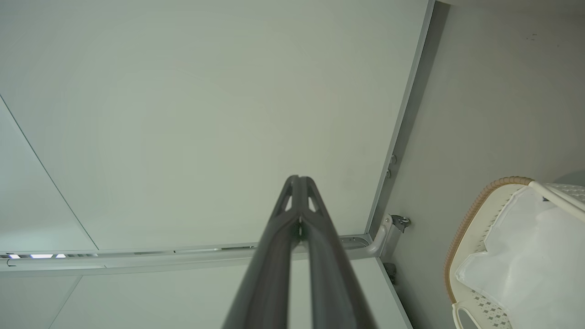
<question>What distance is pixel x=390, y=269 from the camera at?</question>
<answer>Pixel x=390, y=269 sits about 0.956 meters away.</answer>
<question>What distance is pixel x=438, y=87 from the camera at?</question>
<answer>Pixel x=438, y=87 sits about 0.661 meters away.</answer>
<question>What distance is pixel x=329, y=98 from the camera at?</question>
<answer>Pixel x=329, y=98 sits about 0.683 meters away.</answer>
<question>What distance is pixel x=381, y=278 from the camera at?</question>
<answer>Pixel x=381, y=278 sits about 0.872 meters away.</answer>
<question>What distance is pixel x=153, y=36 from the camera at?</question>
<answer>Pixel x=153, y=36 sits about 0.527 meters away.</answer>
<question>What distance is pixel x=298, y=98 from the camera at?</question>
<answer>Pixel x=298, y=98 sits about 0.672 meters away.</answer>
